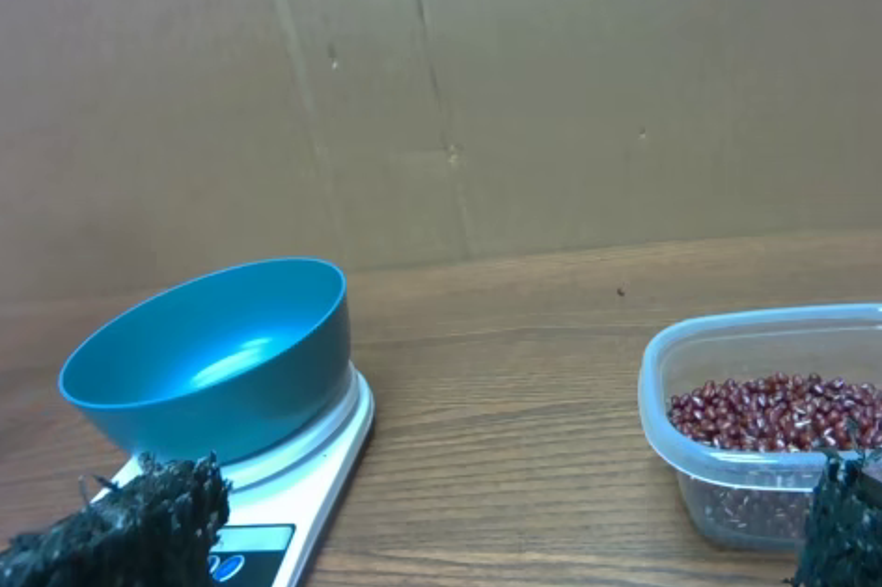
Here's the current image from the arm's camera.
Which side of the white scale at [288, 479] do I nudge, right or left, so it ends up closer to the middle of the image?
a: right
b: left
b
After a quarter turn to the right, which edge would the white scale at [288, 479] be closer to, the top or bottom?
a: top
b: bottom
a
